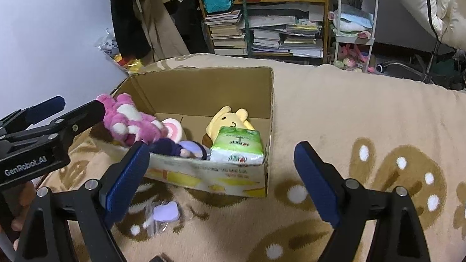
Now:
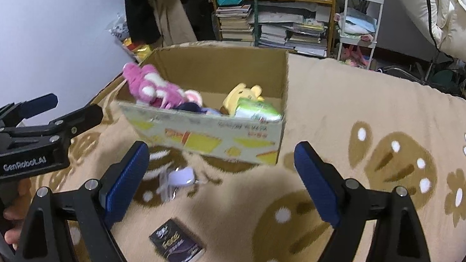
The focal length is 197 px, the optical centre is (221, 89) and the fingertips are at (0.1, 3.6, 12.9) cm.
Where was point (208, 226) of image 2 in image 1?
out of view
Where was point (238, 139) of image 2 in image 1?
[219, 179]
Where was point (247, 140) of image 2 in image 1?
[228, 179]
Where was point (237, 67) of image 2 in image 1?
[219, 89]
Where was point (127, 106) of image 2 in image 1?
[101, 143]
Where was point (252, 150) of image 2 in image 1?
[237, 187]
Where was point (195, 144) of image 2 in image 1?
[176, 179]
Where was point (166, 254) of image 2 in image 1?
out of view
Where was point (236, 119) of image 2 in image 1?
[210, 162]
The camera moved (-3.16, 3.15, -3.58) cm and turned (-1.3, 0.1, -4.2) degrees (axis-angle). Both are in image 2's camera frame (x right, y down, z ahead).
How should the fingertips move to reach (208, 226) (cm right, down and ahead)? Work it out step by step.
Same point in image 1: out of view, so can't triangulate
Estimated depth ~ 22.1 cm
Right of the camera ~ -1.9 cm
Down from the camera ~ 18.6 cm
Offset = (right, down, depth) - fingertips = (-1.9, 18.6, 22.1) - (0.1, 3.6, 12.9) = (-2.0, 15.0, 9.2) cm
Would closing now pinch that exact spot? no
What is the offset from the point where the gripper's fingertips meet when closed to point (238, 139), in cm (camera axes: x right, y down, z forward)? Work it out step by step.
Same point in image 1: (219, 179)
Lens distortion: too large to triangulate
Estimated depth ~ 24.3 cm
Right of the camera = (x - centre x) * depth / focal length = (238 - 221) * 24.3 / 197 = 2.1 cm
Down from the camera = (y - centre y) * depth / focal length = (139 - 89) * 24.3 / 197 = 6.2 cm
Offset = (right, down, depth) - fingertips = (2.1, 6.2, 24.3) - (0.1, 3.6, 12.9) = (2.0, 2.6, 11.4) cm
Would closing now pinch that exact spot? no
